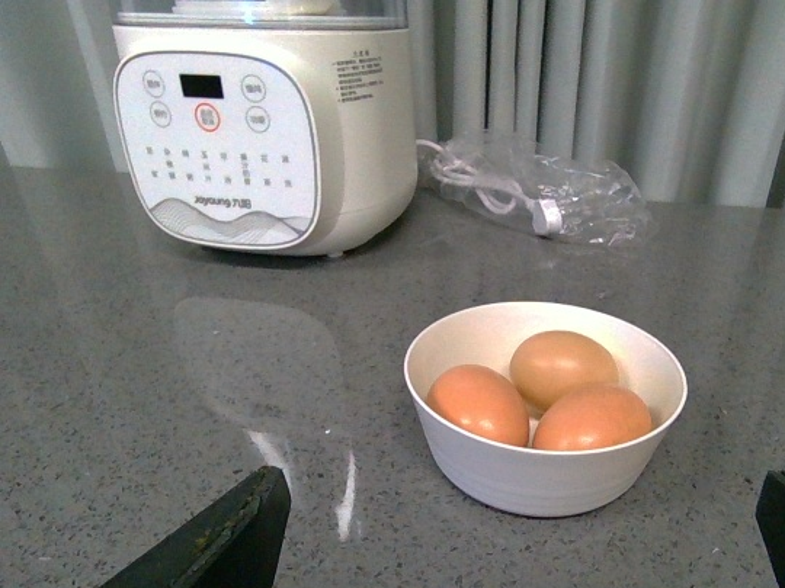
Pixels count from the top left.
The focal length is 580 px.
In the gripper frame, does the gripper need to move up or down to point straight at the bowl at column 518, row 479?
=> Down
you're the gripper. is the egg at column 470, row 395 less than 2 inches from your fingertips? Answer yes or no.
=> No
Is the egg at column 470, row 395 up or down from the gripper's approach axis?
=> Down
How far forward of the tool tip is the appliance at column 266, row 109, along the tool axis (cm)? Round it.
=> ~33 centimeters
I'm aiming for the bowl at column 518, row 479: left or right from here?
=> Right
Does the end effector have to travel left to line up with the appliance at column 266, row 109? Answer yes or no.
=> Yes
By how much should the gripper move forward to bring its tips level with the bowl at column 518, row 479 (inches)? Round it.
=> ~4 inches
